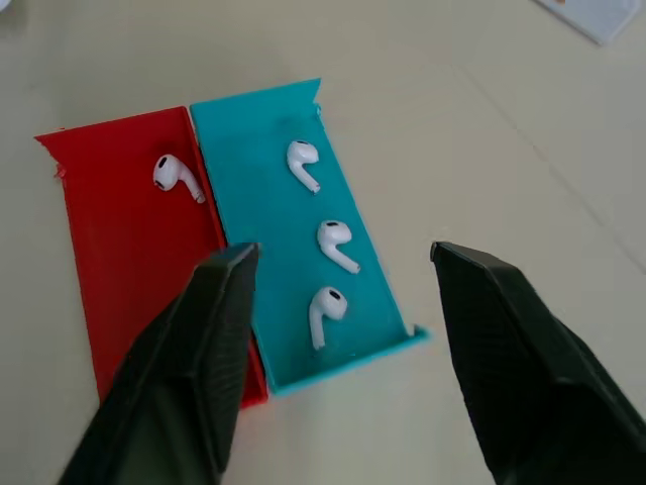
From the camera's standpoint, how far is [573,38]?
317 mm

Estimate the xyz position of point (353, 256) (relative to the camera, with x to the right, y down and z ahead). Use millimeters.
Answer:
(20, 8, 223)

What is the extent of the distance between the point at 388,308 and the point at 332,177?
0.084m

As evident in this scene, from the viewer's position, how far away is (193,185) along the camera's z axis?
0.219 m

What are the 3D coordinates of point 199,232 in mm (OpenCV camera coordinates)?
(-66, -5, 217)

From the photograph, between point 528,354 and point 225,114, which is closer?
point 528,354

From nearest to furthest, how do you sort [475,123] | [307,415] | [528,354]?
[528,354], [307,415], [475,123]

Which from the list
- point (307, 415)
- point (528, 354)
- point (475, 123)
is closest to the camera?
point (528, 354)

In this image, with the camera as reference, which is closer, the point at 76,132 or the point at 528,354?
the point at 528,354

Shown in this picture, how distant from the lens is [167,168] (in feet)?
0.696

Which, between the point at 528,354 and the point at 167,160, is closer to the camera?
the point at 528,354

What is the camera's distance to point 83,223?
0.213 m

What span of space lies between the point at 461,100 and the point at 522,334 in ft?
0.837

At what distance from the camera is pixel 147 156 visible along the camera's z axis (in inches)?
8.65

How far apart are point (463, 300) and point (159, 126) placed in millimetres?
184

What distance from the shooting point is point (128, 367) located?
0.061m

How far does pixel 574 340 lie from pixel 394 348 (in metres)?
0.136

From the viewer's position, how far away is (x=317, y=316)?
20.3 cm

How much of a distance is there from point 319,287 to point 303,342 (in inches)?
1.20

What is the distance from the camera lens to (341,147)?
0.252 m

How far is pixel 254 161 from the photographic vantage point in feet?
0.769

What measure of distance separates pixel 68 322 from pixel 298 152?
152mm

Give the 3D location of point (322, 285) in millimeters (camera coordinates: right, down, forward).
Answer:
(2, 24, 214)
